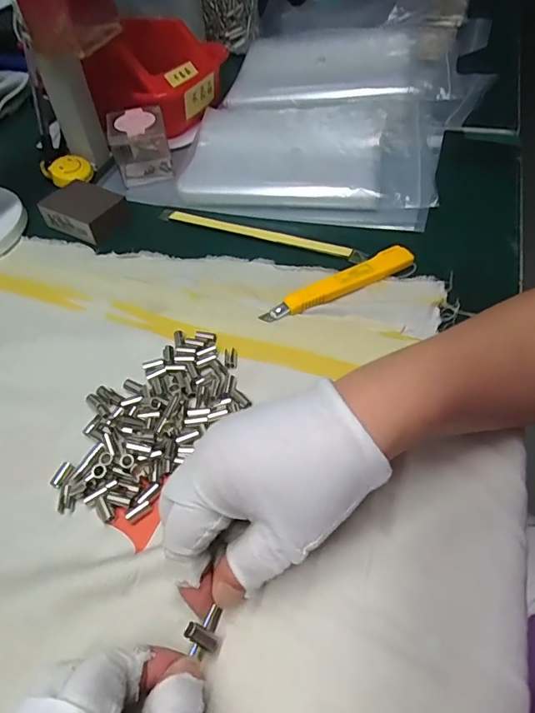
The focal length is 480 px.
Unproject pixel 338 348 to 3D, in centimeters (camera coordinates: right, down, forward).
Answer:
(5.0, -0.6, 33.8)

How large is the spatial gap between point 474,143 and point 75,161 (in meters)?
0.424

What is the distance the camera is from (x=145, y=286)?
0.395 meters

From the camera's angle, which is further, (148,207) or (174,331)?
(148,207)

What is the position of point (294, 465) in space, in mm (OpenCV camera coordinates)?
(12, 47, 208)

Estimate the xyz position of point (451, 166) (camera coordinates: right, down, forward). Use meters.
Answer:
(0.188, -0.195, 0.490)

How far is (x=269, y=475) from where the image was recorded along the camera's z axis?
0.682 ft

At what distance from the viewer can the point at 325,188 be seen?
1.433ft

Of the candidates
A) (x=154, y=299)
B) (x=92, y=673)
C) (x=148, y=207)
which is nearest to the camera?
(x=92, y=673)

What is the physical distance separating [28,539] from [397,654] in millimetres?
199

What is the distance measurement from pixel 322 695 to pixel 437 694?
0.050 meters

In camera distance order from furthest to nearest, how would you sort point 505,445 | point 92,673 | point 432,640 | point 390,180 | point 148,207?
point 148,207 → point 390,180 → point 505,445 → point 432,640 → point 92,673

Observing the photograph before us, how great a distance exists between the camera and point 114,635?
0.231 meters

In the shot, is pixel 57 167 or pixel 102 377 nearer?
pixel 102 377

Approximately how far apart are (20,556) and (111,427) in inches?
3.27

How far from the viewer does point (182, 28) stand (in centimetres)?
57.8

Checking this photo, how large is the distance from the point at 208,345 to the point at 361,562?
176 mm

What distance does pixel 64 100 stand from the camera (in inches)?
18.97

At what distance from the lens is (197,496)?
21.1 cm

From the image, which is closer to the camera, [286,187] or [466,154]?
[286,187]

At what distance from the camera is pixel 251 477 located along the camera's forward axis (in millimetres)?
208

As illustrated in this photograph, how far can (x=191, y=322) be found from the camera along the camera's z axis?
1.196 feet

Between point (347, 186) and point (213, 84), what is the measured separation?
0.893 ft
